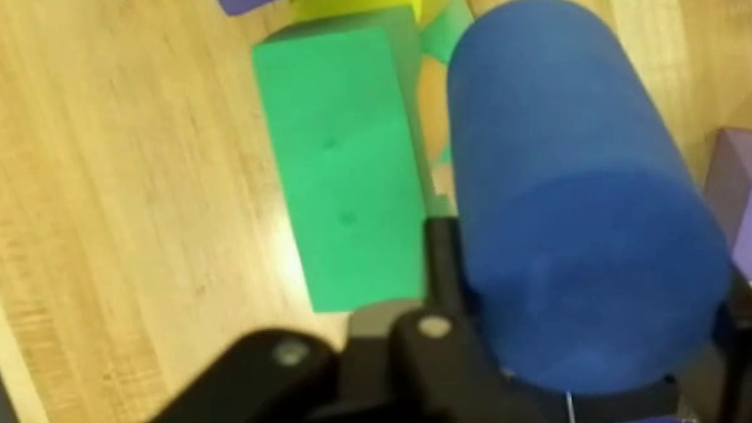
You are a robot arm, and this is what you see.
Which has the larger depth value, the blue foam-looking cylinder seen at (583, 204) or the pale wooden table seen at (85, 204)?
The pale wooden table.

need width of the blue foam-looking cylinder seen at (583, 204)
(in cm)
Roughly 3.6 centimeters.

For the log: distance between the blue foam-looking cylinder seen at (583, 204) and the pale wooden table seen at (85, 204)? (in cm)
Roughly 39.4 centimeters.

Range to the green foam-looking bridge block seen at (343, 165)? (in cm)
Roughly 24.2 centimeters.

